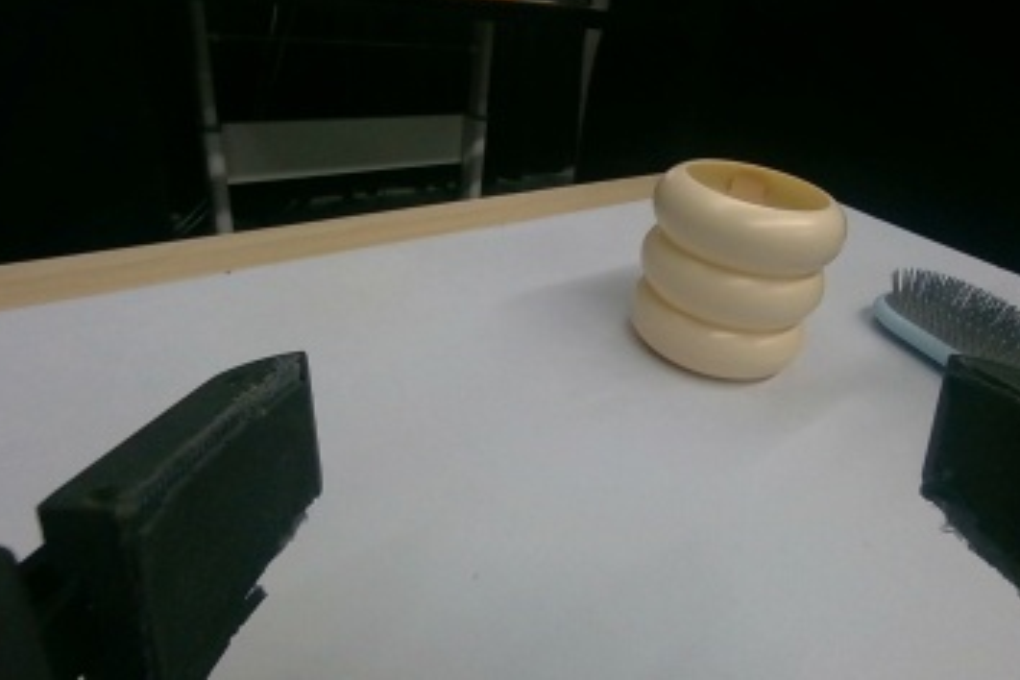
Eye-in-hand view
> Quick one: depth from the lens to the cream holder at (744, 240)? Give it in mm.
303
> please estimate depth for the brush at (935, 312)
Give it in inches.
16.4
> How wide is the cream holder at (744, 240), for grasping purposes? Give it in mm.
96
